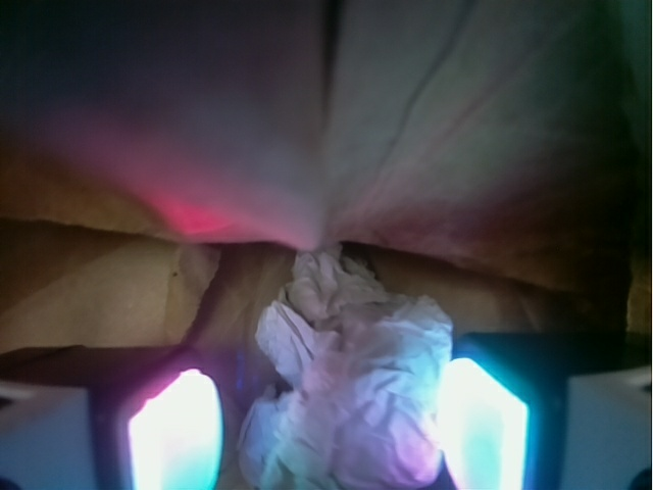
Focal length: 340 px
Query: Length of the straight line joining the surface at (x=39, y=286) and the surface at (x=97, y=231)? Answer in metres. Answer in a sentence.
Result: The vector from the surface at (x=39, y=286) to the surface at (x=97, y=231) has a length of 0.019 m.
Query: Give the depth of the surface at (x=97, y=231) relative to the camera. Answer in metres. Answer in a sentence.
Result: The scene depth at the surface at (x=97, y=231) is 0.082 m.
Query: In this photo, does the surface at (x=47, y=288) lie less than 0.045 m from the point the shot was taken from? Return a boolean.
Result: false
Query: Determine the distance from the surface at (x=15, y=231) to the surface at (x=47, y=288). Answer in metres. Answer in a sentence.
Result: Between the surface at (x=15, y=231) and the surface at (x=47, y=288), the distance is 0.016 m.
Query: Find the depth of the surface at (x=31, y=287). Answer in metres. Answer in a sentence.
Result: The range from the camera to the surface at (x=31, y=287) is 0.078 m.
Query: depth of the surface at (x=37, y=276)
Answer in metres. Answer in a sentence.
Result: The camera sees the surface at (x=37, y=276) at a depth of 0.078 m.
